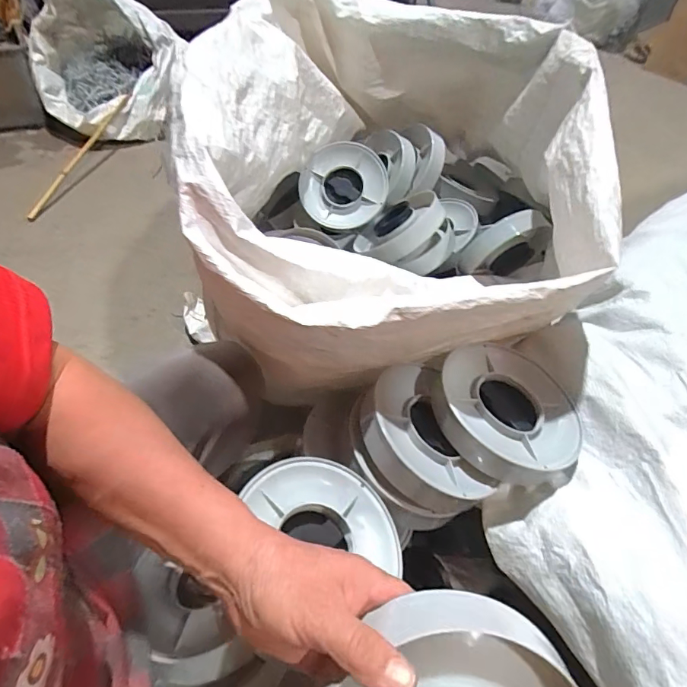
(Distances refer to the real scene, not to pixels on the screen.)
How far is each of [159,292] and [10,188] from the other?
3.067 feet

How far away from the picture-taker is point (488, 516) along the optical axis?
49.0cm

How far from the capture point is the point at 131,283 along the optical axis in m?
1.15

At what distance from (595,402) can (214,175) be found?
1.478 ft

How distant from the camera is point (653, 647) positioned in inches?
13.72

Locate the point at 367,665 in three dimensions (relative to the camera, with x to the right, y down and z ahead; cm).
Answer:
(1.1, 15.6, 23.2)

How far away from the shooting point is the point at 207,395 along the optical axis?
0.42 m

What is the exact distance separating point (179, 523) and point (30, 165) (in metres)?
1.83

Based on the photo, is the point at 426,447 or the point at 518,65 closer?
the point at 426,447

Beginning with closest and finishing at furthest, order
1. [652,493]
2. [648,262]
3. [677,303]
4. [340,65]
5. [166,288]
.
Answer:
1. [652,493]
2. [677,303]
3. [648,262]
4. [340,65]
5. [166,288]

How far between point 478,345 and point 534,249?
27.7 cm

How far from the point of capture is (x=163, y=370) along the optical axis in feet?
1.42

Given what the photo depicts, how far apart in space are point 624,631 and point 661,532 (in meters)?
0.09

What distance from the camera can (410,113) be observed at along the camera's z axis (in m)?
0.91

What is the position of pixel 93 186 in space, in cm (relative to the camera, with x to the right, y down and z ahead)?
(-84.6, -53.5, 145.0)

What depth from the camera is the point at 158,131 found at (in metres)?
1.61

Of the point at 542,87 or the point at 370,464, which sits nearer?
the point at 370,464

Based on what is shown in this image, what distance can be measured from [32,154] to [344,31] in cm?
140.7

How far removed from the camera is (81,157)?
156.0cm

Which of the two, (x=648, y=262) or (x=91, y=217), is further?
(x=91, y=217)

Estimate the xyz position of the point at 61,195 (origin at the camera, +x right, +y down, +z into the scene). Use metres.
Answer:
(-0.926, -0.490, 1.411)

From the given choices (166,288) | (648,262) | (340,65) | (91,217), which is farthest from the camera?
(91,217)

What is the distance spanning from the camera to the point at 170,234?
125.1cm
